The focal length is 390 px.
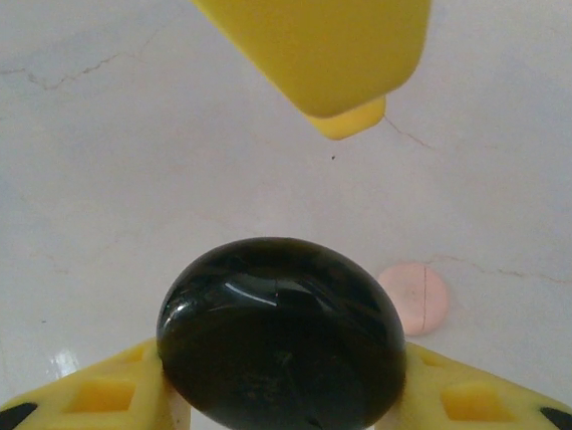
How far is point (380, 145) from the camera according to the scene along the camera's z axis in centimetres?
34.6

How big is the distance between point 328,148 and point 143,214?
167 mm

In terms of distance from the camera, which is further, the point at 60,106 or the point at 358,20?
the point at 60,106

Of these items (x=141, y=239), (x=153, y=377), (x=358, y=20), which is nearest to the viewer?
(x=358, y=20)

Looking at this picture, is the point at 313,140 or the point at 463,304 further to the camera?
the point at 313,140

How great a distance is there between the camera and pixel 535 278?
0.930 feet

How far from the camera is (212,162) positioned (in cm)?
34.2

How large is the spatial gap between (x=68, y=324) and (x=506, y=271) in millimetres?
318

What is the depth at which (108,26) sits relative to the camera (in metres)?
0.44

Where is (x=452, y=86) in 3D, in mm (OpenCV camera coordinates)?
(159, -123, 379)

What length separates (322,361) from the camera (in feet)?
0.21

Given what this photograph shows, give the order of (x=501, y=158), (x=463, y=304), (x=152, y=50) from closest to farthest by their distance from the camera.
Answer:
(x=463, y=304) → (x=501, y=158) → (x=152, y=50)

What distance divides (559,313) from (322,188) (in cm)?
19.0

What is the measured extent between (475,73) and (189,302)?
0.41 m

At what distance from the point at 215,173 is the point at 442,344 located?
218mm

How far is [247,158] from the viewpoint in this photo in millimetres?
343

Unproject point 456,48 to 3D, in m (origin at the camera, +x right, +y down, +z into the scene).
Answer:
(0.174, -0.170, 0.405)

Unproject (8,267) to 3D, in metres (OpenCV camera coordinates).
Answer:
(-0.216, 0.041, 0.298)

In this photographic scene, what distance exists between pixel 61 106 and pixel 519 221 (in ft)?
1.39

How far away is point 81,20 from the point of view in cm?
44.6

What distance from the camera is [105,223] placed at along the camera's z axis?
0.32 metres

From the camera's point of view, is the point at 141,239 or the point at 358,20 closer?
the point at 358,20

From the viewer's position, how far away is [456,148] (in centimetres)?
34.3
